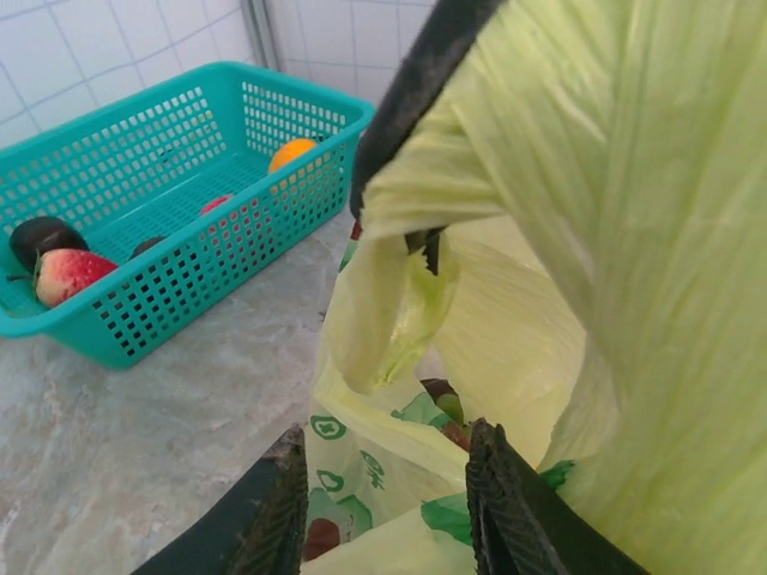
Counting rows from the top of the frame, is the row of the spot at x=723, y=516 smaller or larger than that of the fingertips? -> larger
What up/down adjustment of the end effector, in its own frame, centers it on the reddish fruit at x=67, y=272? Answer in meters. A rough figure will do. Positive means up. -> -0.10
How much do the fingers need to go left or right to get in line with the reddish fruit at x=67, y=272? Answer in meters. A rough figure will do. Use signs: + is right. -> -0.27
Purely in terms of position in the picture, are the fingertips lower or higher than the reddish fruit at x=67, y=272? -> lower
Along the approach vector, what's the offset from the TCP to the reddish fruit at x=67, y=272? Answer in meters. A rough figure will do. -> 0.29
